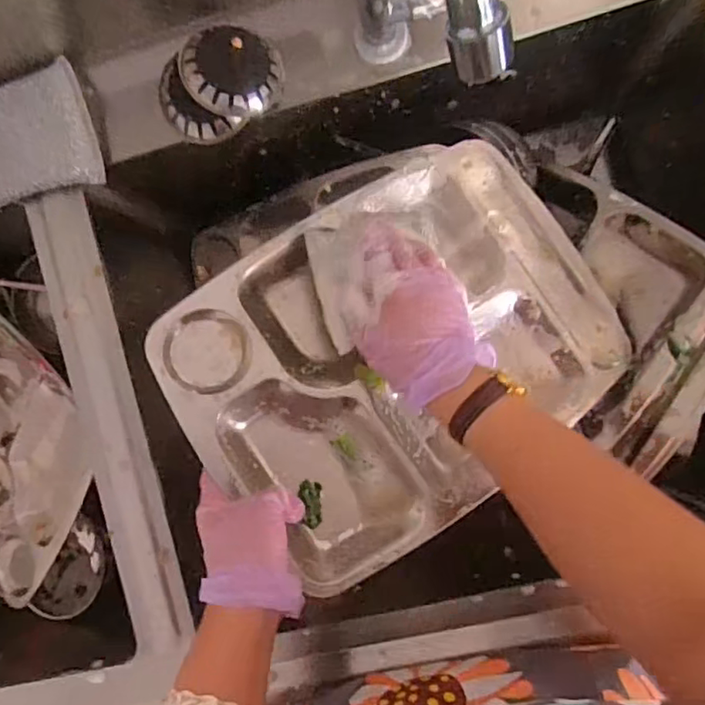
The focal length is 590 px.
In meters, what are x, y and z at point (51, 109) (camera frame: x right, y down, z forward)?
(-0.236, -0.190, 0.461)

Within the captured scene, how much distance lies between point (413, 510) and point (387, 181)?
0.26 metres

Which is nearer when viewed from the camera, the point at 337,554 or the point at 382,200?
the point at 337,554

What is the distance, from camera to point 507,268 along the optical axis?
48.6cm

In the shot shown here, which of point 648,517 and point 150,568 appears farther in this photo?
point 150,568

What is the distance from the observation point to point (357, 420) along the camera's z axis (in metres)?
0.45

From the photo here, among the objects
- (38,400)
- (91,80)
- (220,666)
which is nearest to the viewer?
(220,666)

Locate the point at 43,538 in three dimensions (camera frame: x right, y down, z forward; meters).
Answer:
(-0.319, 0.192, 0.608)

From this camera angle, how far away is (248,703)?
0.34 metres

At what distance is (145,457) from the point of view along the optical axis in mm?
488

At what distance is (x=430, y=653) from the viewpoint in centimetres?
45.6

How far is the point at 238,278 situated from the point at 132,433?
0.16m

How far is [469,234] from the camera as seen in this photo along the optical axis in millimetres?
489

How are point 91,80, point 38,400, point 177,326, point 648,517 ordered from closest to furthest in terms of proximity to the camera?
1. point 648,517
2. point 177,326
3. point 91,80
4. point 38,400

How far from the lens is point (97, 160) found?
47.3 centimetres

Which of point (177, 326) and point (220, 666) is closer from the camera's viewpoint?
point (220, 666)

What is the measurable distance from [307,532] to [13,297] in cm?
47.9

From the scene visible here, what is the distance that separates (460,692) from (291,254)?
1.070 ft

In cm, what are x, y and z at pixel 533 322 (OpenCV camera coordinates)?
(15.0, -2.5, 48.8)

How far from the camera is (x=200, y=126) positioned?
18.18 inches

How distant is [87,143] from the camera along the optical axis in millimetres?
468

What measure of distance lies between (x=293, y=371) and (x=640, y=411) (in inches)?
10.94

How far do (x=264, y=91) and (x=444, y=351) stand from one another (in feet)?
0.79
